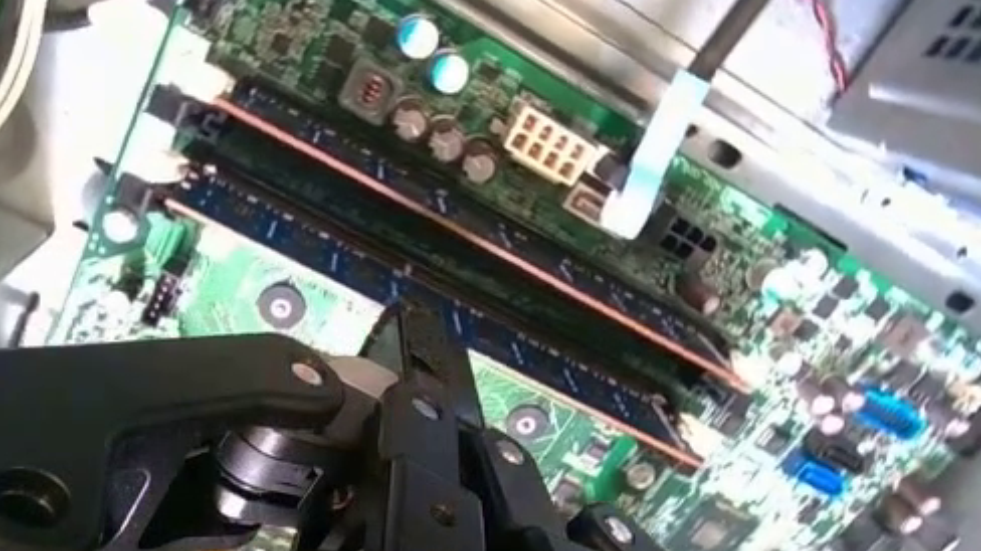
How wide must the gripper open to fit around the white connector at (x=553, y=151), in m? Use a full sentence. In reality, the white connector at (x=553, y=151) is 0.011 m wide.
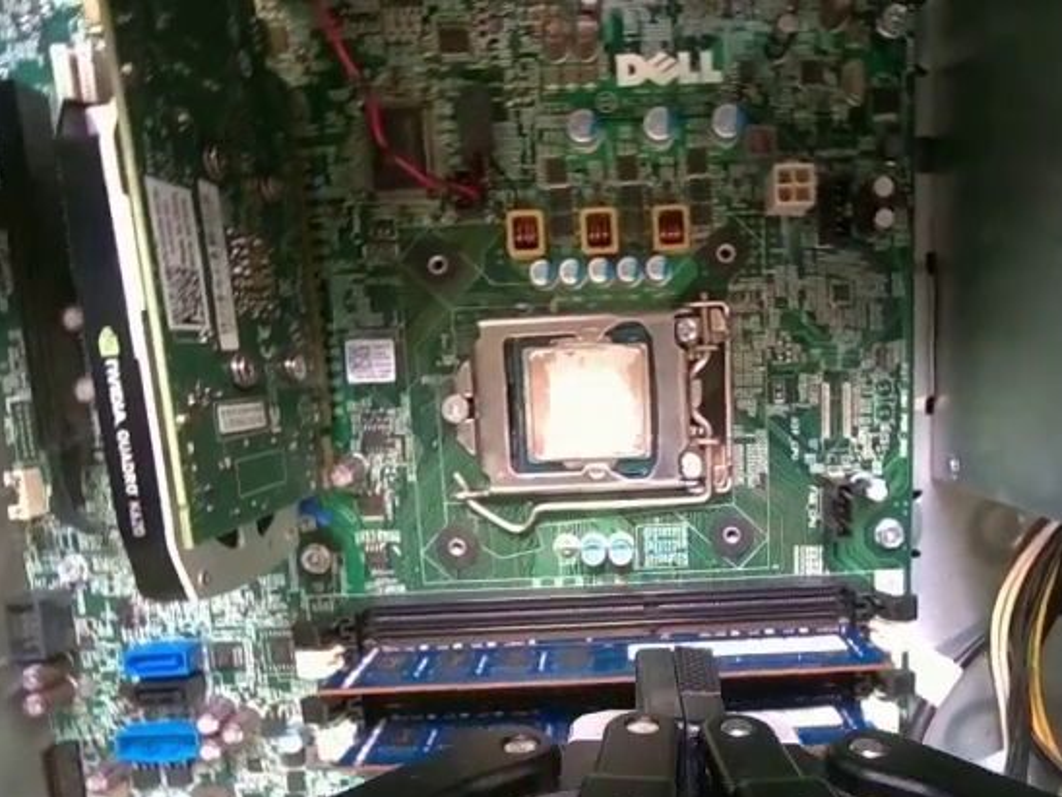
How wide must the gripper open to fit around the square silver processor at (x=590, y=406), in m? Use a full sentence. In reality, the square silver processor at (x=590, y=406) is 0.032 m wide.
